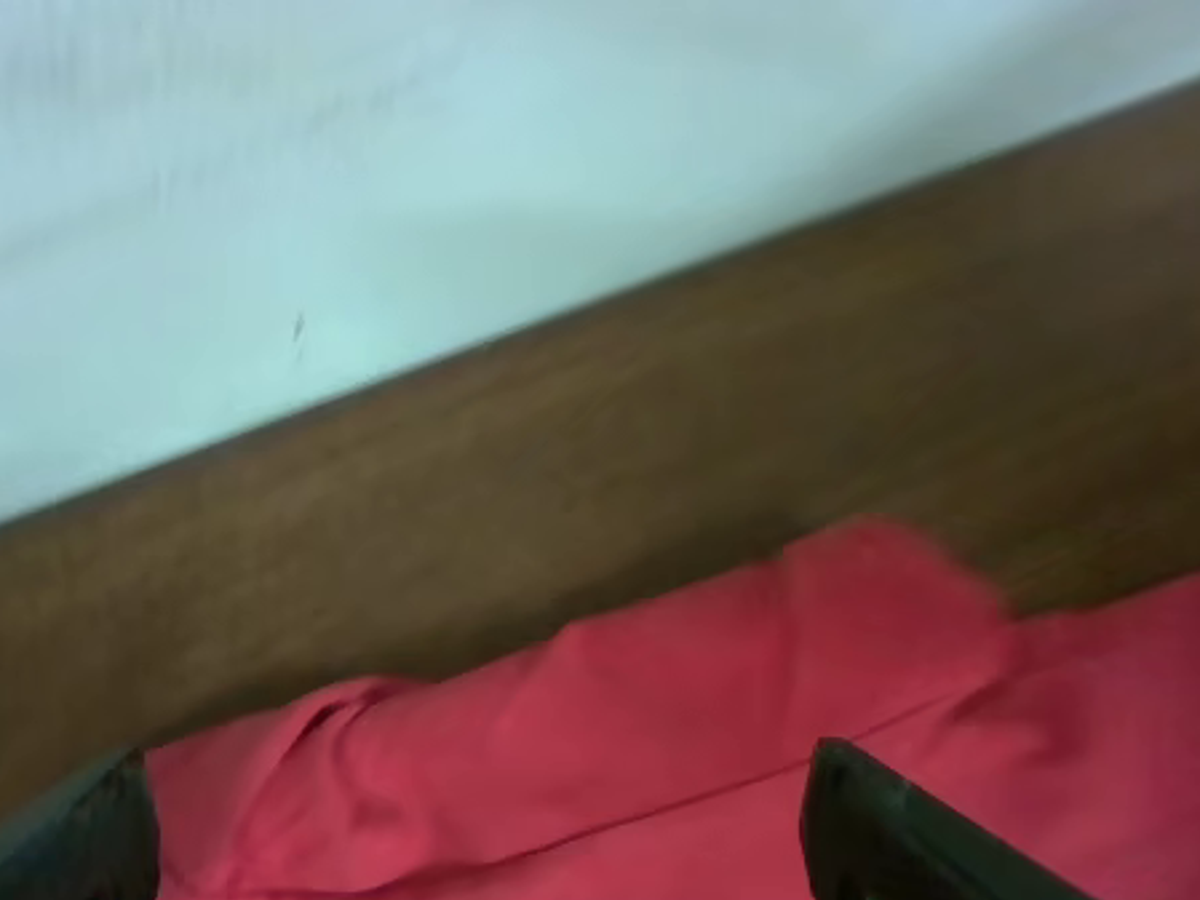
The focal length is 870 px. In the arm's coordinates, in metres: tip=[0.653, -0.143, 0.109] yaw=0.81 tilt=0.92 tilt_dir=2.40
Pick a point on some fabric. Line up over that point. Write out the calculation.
Fabric: at (533, 810)
Spot straight below the gripper: (489, 852)
Error right in the image: about 0.009 m
Error up in the image: about 0.009 m
Image right, in the arm's axes = (cos(yaw), sin(yaw)) = (cos(0.81), sin(0.81)) = (0.689, 0.724)
Image up, in the arm's axes = (-sin(yaw), cos(yaw)) = (-0.724, 0.689)
Move = error right * image right + error up * image up = 0.009 * (0.689, 0.724) + 0.009 * (-0.724, 0.689) = (0.000, 0.013) m
New position = tip + move = (0.653, -0.143) + (0.000, 0.013) = (0.653, -0.130) m
Distance to move = sqrt(0.000^2 + 0.013^2) = 0.013 m
Lined up already (within 0.02 m)? 0.013 < 0.02, so yes
